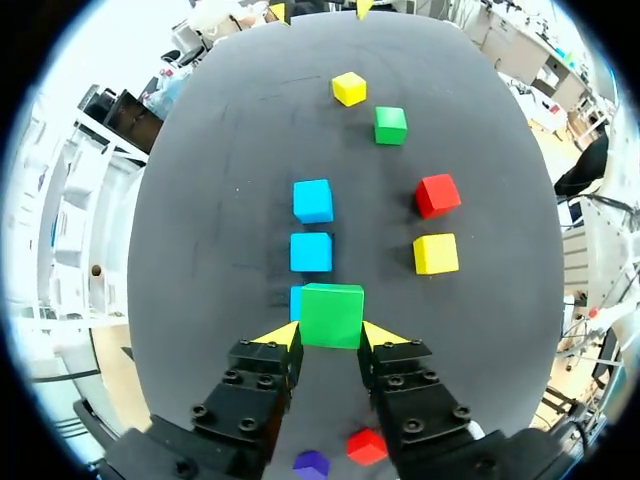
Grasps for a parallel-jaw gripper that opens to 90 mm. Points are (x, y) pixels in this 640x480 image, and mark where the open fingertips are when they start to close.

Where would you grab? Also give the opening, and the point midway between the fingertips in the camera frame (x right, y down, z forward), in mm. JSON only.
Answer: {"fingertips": [[365, 130], [410, 132]], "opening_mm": 51, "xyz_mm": [64, -125, 201]}

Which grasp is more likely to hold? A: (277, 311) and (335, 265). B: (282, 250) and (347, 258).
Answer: B

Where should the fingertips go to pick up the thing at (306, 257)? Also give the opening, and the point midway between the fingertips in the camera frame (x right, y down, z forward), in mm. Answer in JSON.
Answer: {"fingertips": [[286, 255], [342, 254]], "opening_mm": 52, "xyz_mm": [-14, 10, 190]}

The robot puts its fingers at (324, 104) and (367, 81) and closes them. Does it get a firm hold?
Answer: Yes

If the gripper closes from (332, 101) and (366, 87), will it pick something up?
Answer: Yes

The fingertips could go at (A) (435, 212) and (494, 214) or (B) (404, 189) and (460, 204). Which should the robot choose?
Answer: B

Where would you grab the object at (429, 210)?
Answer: [[396, 201], [463, 190]]

